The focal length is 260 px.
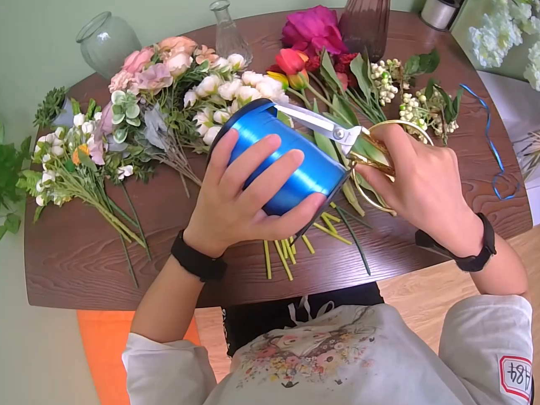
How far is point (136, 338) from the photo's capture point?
25.1 cm

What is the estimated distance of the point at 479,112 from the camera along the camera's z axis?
38.5cm

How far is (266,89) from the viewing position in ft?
1.121

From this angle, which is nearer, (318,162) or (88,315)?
(318,162)

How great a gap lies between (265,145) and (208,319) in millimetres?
1087

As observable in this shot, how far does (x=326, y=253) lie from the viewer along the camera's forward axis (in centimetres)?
35.6

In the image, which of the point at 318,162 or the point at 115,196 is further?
the point at 115,196

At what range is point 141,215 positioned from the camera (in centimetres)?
40.2

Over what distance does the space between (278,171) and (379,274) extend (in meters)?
0.267

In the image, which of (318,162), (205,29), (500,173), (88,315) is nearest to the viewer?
(318,162)

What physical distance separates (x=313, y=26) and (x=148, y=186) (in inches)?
16.04

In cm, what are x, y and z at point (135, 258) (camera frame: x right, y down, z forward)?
(-22.7, 9.1, 38.3)

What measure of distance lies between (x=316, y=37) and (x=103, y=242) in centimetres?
53.0

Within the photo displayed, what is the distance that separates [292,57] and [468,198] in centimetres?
38.2

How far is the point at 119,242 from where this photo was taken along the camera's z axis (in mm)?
391

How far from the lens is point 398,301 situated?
3.294 ft

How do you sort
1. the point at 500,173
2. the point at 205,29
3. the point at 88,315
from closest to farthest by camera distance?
the point at 500,173
the point at 205,29
the point at 88,315

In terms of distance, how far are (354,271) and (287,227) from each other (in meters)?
0.221

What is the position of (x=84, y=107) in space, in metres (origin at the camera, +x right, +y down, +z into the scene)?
(-0.472, -0.250, 0.496)

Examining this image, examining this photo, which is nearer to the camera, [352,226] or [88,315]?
[352,226]

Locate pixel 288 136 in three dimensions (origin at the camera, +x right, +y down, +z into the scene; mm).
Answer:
(15, -54, 204)

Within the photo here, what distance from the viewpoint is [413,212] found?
190 mm

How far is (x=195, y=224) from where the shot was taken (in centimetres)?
24.4
